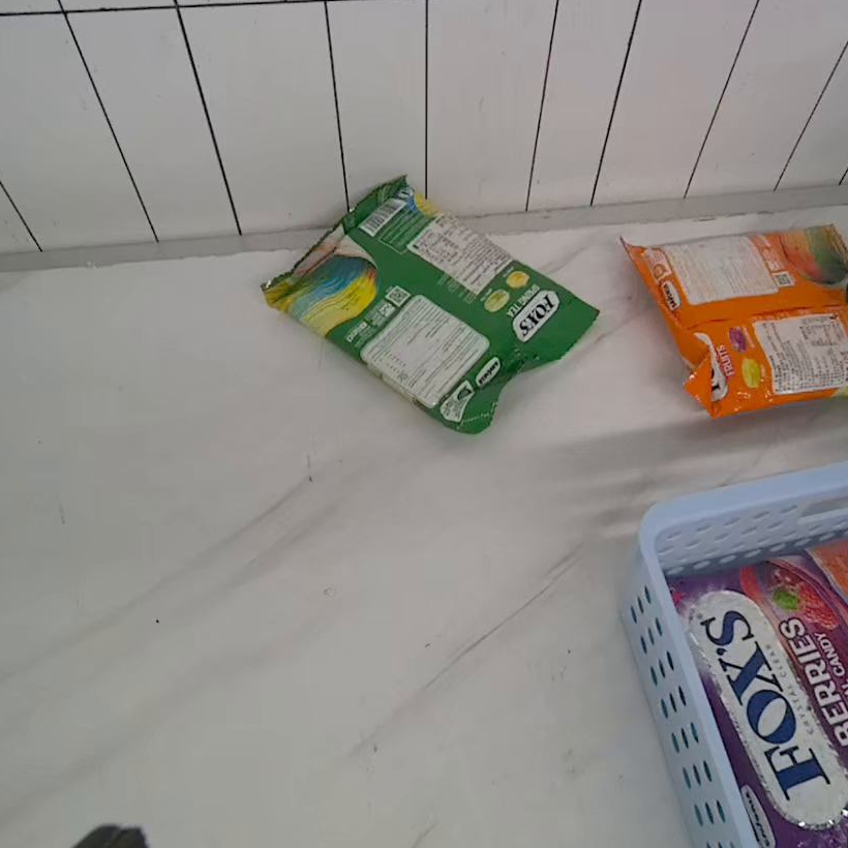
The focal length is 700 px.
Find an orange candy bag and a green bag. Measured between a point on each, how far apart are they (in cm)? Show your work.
Orange candy bag: pixel (773, 336), depth ≈ 42.9 cm
Green bag: pixel (407, 289), depth ≈ 44.1 cm
Gap in the image plane ≈ 22.7 cm
Depth gap = 44.1 − 42.9 = 1.2 cm
Straight-line distance = √(gap in the image plane² + depth gap²) = √(22.7² + 1.2²) = 22.7 cm
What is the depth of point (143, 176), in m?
0.446
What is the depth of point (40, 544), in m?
0.370
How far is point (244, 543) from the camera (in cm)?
37.7
